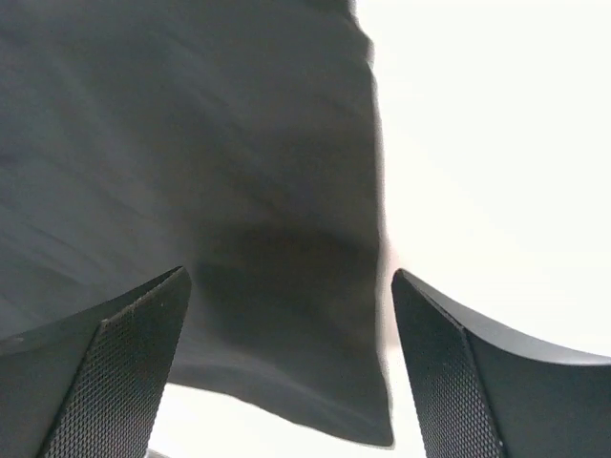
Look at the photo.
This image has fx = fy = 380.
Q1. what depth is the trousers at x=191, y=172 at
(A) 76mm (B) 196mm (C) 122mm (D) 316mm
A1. B

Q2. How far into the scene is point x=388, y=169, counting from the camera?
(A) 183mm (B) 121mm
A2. A

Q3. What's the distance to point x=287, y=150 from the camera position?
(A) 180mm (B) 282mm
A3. A

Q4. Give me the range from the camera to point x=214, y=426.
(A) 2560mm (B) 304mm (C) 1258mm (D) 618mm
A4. B

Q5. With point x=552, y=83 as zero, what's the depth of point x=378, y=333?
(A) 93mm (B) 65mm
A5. B

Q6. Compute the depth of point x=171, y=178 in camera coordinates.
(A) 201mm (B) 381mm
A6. A

